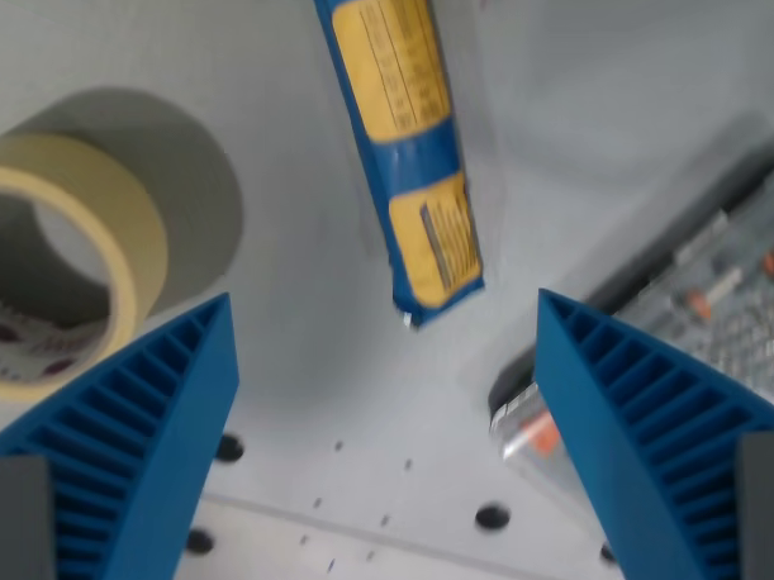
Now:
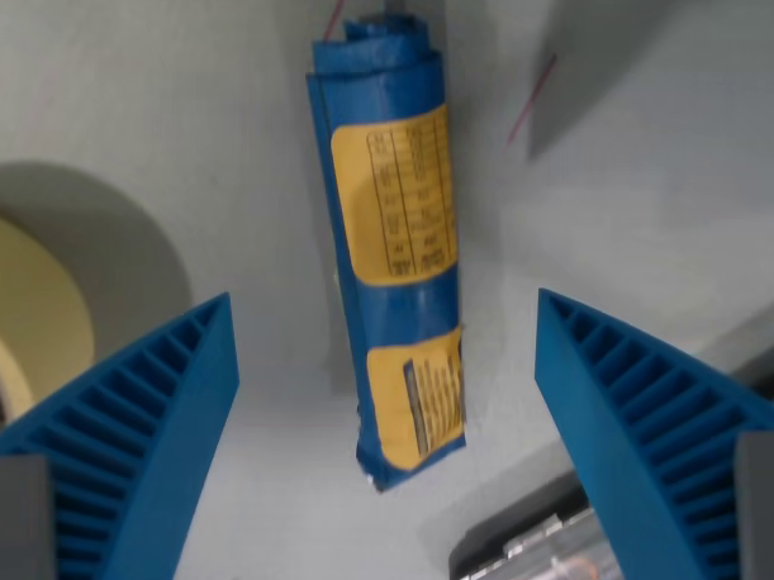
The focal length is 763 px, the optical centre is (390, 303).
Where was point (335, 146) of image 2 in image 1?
[335, 23]
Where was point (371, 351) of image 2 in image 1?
[391, 200]
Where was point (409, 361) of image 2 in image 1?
[424, 205]
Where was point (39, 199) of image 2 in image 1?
[109, 119]
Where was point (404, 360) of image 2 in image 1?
[420, 204]
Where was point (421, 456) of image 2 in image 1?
[446, 292]
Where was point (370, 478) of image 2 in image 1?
[407, 318]
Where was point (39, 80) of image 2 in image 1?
[98, 17]
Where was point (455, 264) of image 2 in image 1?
[450, 115]
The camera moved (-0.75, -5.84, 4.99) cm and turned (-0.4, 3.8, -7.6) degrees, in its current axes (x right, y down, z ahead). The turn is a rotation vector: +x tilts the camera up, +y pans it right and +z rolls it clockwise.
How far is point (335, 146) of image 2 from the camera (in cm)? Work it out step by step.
In image 1: (335, 23)
Lens distortion: small
With the camera's turn undone = (335, 23) rotated by (0.4, -3.8, 7.6) degrees = (322, 7)
Disparity in y = 7 - 146 = -139 px
Pixels from centre = 7 - 303 = -296 px
Depth = (focal length * move down - pixels from centre * move ahead) / disparity = (763 * (-5.84) - (-296) * 4.99) / (-139) = (-4455.92 - (-1477.04)) / (-139) = -2978.88 / (-139) = 21.4 cm
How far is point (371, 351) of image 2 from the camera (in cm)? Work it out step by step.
In image 1: (391, 200)
Lens distortion: small
With the camera's turn undone = (391, 200) rotated by (0.4, -3.8, 7.6) degrees = (354, 192)
Disparity in y = 192 - 351 = -159 px
Pixels from centre = 192 - 303 = -111 px
Depth = (focal length * move down - pixels from centre * move ahead) / disparity = (763 * (-5.84) - (-111) * 4.99) / (-159) = (-4455.92 - (-553.89)) / (-159) = -3902.03 / (-159) = 24.5 cm
